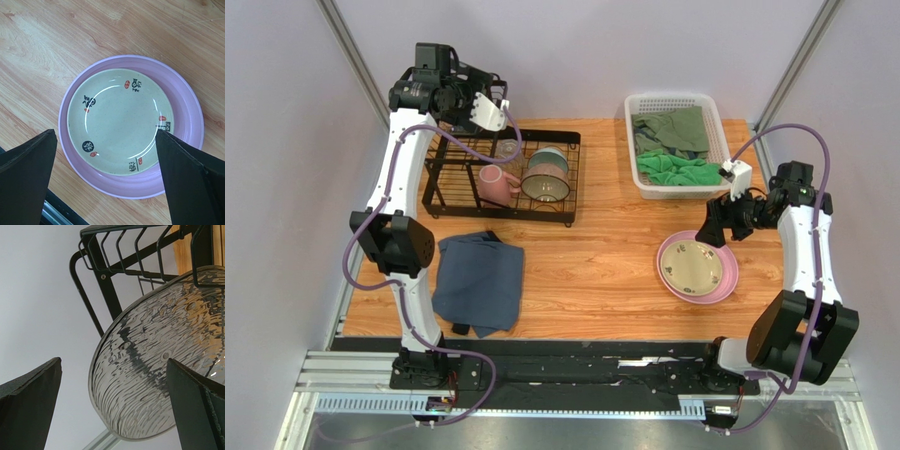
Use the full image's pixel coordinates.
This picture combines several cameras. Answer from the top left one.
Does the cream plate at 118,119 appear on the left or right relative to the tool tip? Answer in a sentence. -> Relative to my fingers, the cream plate at 118,119 is on my right.
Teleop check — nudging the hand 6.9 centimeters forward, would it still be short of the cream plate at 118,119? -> Yes.
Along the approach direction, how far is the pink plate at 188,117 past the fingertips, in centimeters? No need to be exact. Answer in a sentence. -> The gripper's remaining advance to be level with the pink plate at 188,117 is 8 centimeters.
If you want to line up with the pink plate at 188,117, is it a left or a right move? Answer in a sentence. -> With respect to the fingers, the pink plate at 188,117 is located on the right.
